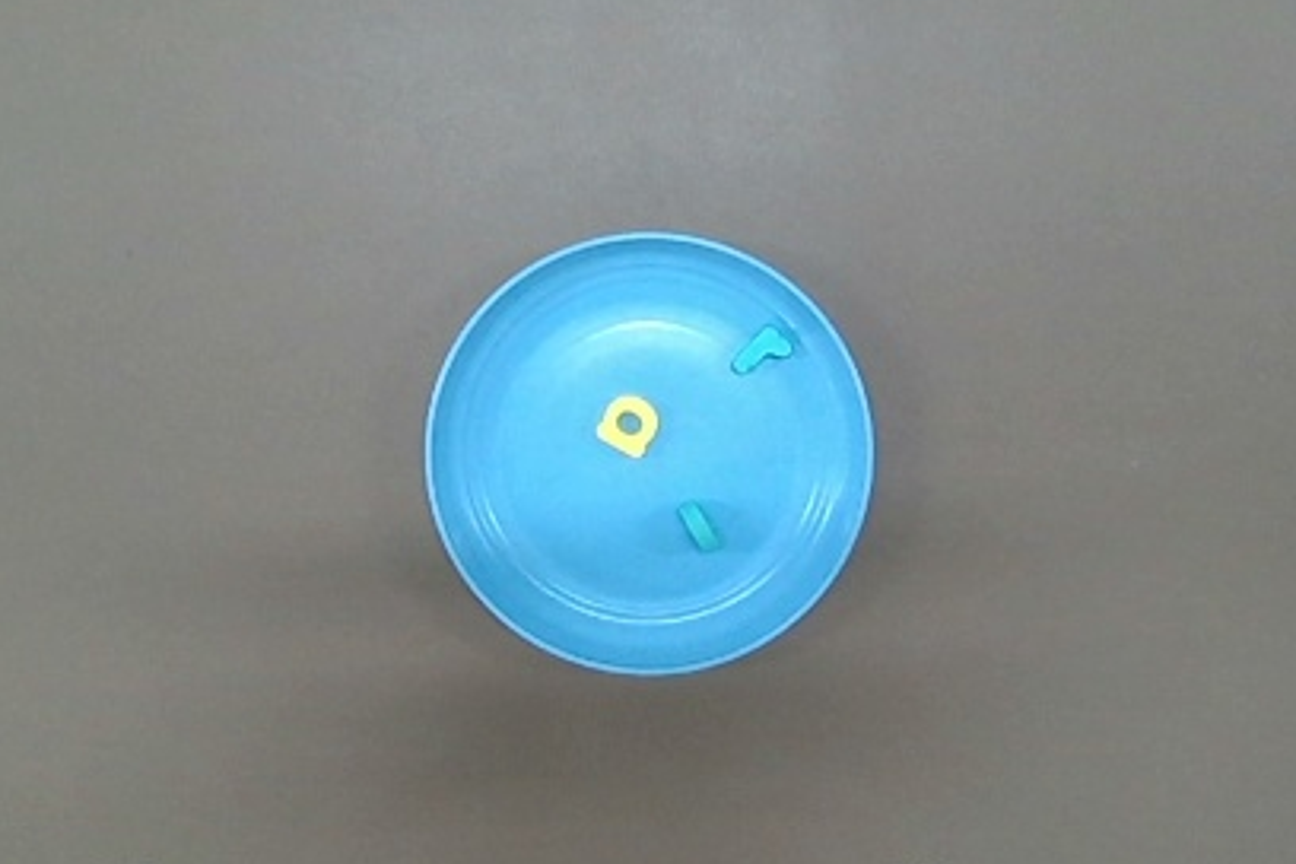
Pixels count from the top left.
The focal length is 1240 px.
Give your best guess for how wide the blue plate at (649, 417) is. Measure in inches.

Roughly 7.7 inches.

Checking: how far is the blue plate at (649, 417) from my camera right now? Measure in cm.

Roughly 55.7 centimeters.

